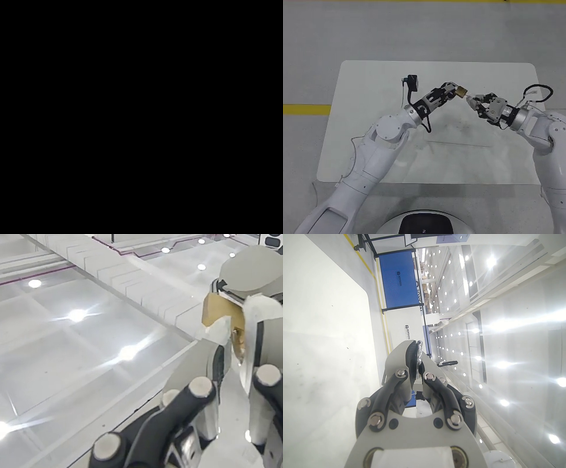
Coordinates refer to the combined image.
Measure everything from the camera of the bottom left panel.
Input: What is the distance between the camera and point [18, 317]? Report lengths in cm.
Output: about 422.9 cm
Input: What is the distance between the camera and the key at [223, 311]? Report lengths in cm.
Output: about 14.5 cm
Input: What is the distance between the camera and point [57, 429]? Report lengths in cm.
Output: about 318.3 cm
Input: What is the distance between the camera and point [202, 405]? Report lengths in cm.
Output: about 9.0 cm
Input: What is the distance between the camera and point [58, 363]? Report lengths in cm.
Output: about 376.8 cm
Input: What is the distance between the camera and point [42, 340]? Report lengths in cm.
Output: about 400.0 cm
